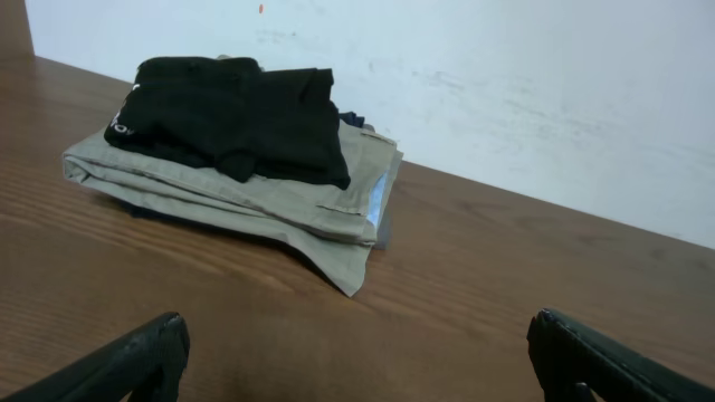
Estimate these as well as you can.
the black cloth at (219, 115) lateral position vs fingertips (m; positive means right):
-0.125
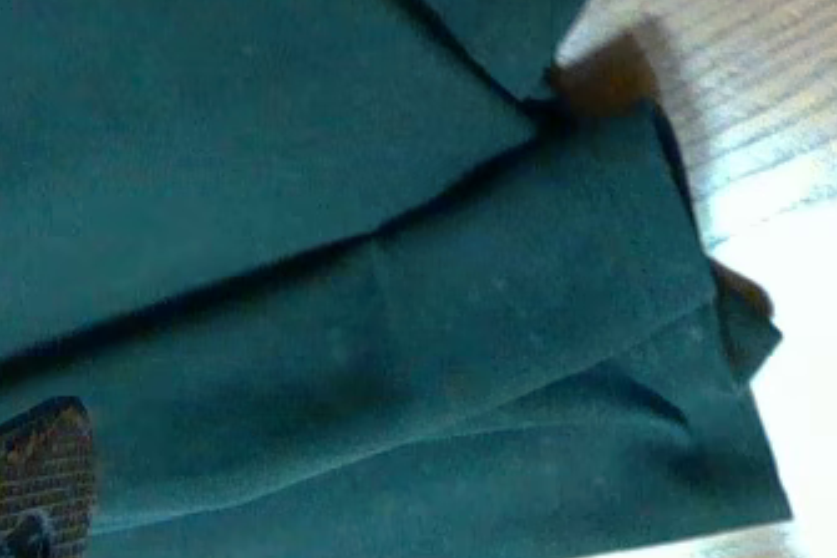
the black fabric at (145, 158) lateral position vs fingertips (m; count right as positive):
-0.095
